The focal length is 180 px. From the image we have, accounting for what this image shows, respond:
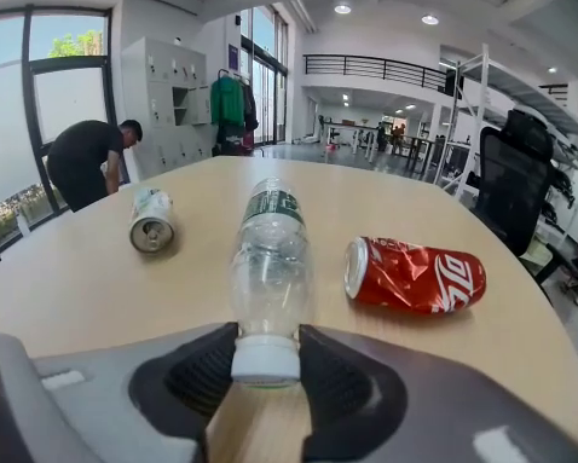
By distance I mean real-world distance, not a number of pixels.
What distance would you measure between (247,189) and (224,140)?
302.5cm

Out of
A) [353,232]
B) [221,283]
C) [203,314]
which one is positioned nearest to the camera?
[203,314]

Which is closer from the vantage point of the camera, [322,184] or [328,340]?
[328,340]

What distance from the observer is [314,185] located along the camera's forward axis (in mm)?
486

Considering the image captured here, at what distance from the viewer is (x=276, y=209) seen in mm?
139

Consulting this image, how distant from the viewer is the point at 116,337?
106 mm

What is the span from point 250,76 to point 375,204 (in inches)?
187.73

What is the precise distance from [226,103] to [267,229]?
129.59 inches

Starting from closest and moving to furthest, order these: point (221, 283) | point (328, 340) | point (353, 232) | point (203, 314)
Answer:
1. point (328, 340)
2. point (203, 314)
3. point (221, 283)
4. point (353, 232)

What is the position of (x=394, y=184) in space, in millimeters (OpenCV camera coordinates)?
(355, -158, 570)

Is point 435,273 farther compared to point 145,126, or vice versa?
point 145,126

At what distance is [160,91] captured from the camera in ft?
4.311

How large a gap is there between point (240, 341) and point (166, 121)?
2.261 meters

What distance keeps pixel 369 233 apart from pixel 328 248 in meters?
0.087

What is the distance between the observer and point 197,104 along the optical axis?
169.2 centimetres

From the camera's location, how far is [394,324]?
14.8 cm

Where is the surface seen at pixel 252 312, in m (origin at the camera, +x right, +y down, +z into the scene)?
(-0.020, 0.046, 0.097)

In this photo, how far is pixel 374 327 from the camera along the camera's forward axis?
5.78 inches

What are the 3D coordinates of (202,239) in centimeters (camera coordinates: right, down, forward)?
(-12.5, 1.2, 24.6)

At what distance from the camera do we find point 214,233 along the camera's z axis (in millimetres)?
261

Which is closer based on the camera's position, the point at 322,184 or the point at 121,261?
the point at 121,261

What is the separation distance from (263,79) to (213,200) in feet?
17.259

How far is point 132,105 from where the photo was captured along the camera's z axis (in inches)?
50.49
